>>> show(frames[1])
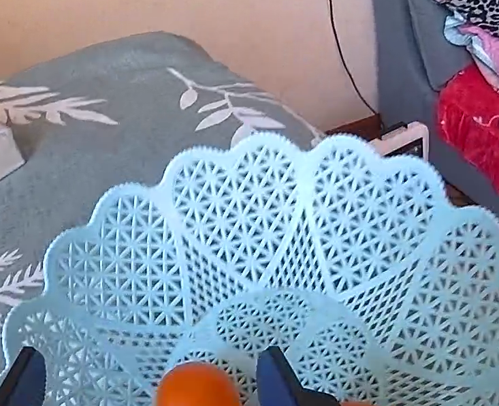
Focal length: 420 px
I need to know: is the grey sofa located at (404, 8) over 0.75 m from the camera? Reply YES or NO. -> YES.
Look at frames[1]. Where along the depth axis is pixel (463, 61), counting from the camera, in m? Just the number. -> 1.190
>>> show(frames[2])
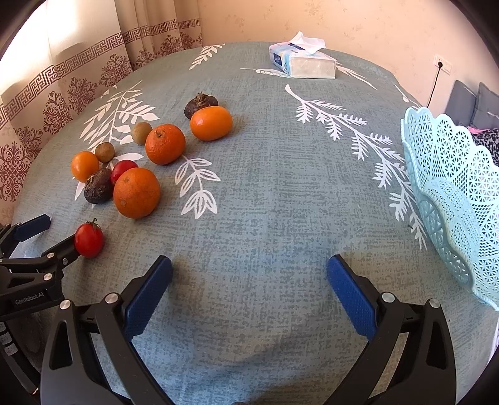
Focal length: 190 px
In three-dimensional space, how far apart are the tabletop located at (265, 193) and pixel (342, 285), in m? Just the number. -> 0.083
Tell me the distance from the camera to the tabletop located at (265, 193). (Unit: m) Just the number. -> 0.141
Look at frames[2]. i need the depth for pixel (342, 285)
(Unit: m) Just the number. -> 0.083
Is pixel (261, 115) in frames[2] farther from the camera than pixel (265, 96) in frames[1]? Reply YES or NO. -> NO.
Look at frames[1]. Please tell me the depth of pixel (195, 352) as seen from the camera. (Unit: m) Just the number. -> 0.192
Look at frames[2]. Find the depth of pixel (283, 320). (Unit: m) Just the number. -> 0.088
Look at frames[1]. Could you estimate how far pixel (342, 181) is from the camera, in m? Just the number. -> 0.208
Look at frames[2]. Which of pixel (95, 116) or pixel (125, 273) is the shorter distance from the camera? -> pixel (125, 273)
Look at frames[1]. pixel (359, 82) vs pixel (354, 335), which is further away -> pixel (359, 82)
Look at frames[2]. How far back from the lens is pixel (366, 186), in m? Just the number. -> 0.138
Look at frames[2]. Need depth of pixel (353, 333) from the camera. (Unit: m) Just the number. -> 0.078
